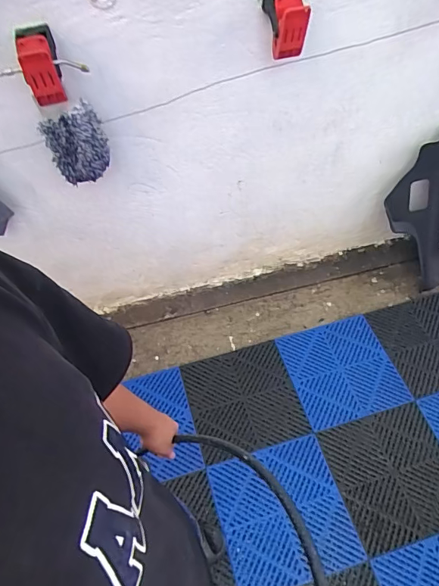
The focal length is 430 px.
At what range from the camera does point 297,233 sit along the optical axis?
1861mm

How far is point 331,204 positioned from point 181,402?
1.011 metres

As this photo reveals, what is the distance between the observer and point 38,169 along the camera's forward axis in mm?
1314

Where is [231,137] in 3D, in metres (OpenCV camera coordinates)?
(0.039, -0.520, 1.429)

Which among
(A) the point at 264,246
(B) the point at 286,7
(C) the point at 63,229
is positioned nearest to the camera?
(B) the point at 286,7

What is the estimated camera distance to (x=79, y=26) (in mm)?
1050

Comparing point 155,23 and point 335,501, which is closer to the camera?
point 155,23

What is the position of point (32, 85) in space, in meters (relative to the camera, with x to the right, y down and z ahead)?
(-0.448, -0.497, 1.023)

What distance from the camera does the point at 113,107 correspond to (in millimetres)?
1208

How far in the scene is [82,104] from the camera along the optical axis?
1100 mm

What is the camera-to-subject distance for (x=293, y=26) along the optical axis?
1.018m

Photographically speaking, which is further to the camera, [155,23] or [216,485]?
[216,485]

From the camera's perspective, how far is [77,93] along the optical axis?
1.165m

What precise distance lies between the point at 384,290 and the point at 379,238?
0.861ft

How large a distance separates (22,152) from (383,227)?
1518mm

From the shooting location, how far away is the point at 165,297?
1917mm

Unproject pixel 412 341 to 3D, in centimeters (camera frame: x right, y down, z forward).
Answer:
(78.9, 19.6, 174.5)

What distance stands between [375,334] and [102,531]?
166.0 cm

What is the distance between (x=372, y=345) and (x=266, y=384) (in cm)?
46.8

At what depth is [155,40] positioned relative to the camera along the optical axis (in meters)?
1.108

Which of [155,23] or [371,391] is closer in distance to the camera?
[155,23]

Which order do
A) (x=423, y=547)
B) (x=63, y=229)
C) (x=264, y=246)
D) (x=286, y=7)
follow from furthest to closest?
(x=264, y=246) > (x=63, y=229) > (x=423, y=547) > (x=286, y=7)

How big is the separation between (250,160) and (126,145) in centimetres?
45.8
